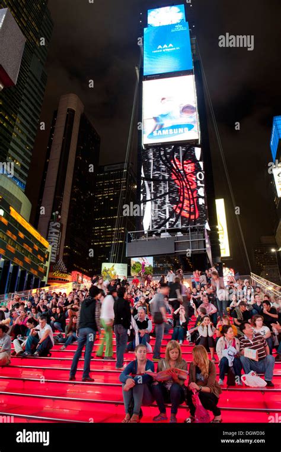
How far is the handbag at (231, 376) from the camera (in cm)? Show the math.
Edges: (231, 367), (231, 386)
Real size ≈ 37.5 cm
Size in the image = 386 − 367 = 19 px
Focal length ≈ 290 px
Distance from the camera = focal length × real size ÷ size in the image = 290 × 37.5 ÷ 19 = 572.4 cm
